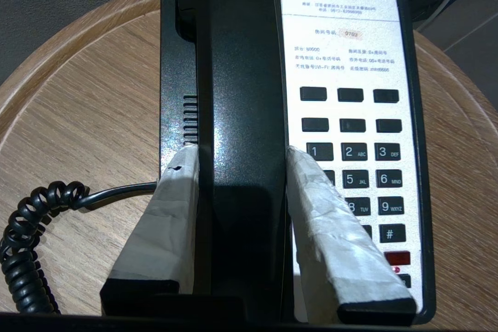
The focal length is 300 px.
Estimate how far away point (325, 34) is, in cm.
17.1
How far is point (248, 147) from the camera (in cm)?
10.2
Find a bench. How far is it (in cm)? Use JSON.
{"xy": [69, 129], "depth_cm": 19.4}
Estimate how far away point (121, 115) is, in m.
0.20
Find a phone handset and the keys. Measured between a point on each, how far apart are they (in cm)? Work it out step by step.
Phone handset: at (240, 138), depth ≈ 10.2 cm
Keys: at (353, 152), depth ≈ 16.7 cm
Offset in the image plane ≈ 6.8 cm
Depth offset = 16.7 - 10.2 = 6.5 cm
Straight-line distance = sqrt(offset in the image plane^2 + depth offset^2) = sqrt(6.8^2 + 6.5^2) = 9.4 cm
